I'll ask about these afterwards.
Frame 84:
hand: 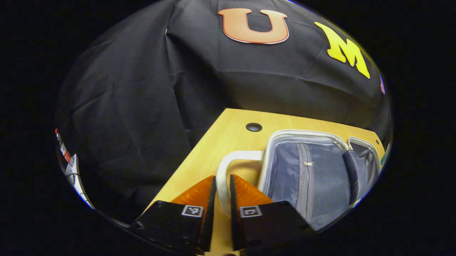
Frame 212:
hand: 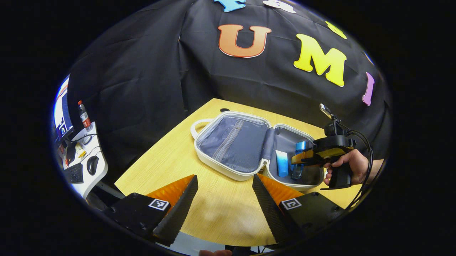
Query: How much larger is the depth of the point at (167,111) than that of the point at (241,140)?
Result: 0.369m
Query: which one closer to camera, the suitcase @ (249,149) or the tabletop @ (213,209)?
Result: the tabletop
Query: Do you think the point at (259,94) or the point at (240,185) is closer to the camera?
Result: the point at (240,185)
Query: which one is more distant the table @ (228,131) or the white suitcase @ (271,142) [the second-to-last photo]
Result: the table
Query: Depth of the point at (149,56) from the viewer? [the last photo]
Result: 0.419m
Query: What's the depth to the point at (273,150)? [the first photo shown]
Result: 0.203m
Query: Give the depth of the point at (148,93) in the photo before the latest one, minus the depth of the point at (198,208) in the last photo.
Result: 0.156m
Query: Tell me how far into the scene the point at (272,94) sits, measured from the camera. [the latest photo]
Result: 0.587m
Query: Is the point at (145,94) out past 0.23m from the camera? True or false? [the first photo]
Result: true
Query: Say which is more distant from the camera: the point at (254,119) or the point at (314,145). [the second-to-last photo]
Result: the point at (254,119)
